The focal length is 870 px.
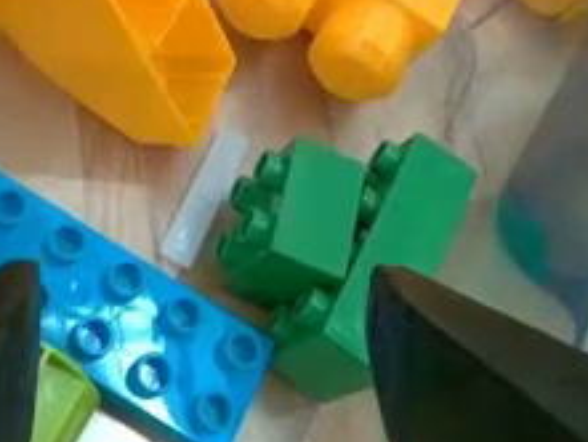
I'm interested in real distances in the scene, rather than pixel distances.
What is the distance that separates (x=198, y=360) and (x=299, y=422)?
0.04 meters

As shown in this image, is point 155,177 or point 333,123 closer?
point 155,177

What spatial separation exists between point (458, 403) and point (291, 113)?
181 millimetres

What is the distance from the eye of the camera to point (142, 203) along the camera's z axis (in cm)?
22.9

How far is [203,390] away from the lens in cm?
20.5

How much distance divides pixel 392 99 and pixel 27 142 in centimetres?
11.9

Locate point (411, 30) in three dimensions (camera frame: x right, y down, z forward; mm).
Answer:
(32, -54, 250)

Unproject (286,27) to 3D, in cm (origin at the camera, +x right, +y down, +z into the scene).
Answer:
(-0.3, -5.5, 24.6)

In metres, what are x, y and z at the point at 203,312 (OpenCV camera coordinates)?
(-0.022, 0.022, 0.210)

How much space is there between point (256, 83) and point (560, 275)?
103 mm

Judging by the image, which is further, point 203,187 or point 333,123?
point 333,123

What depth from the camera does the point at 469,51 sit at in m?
0.30

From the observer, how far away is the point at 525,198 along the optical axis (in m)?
0.28

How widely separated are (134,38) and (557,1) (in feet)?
0.56

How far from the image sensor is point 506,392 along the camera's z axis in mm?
80

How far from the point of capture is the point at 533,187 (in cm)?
27.5

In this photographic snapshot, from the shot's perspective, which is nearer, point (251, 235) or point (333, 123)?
point (251, 235)

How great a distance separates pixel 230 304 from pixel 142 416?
0.131 feet

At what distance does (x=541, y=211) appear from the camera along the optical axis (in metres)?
0.27

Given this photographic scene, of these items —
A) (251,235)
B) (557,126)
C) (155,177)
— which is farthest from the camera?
(557,126)

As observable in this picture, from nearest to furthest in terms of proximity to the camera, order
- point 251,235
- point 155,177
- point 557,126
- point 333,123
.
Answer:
point 251,235
point 155,177
point 333,123
point 557,126

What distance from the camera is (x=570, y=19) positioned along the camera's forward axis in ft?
1.05

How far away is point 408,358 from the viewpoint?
0.10 metres
